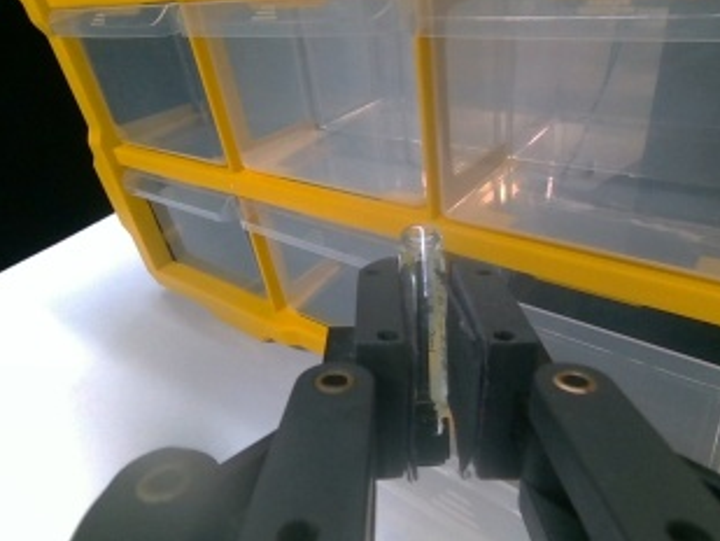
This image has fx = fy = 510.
Question: distance camera the point at (222, 250)
Tell me briefly.
Answer: Depth: 34 cm.

Question: How far is the point at (332, 528) from the point at (222, 250)? Tell me briefly.
Answer: My estimate is 31 cm.

Question: Between the point at (485, 215) and the point at (455, 250), what's the distance? Tell me briefly.
Answer: 2 cm

Question: What depth would a depth sensor at the camera report for the point at (332, 528)? Tell me briefly.
Answer: Maybe 5 cm.

